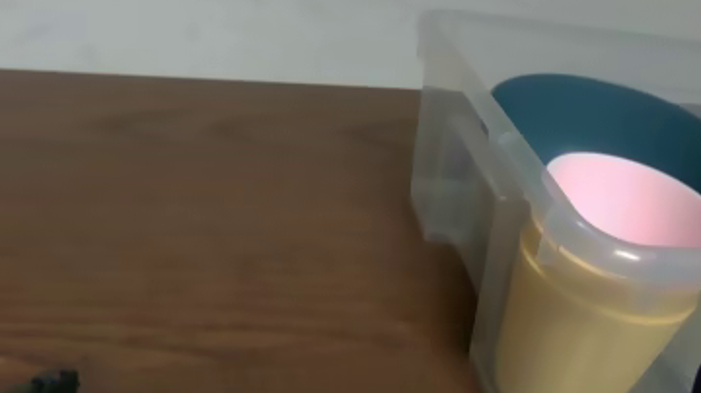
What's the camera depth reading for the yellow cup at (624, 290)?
0.226 m
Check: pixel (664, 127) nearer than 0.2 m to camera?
no
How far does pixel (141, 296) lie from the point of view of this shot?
0.353 m
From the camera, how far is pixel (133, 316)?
0.340 m
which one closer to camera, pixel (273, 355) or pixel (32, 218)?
pixel (273, 355)
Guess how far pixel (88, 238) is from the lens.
0.388 m
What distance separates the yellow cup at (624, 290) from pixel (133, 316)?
0.243 m
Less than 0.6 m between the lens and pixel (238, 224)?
yes
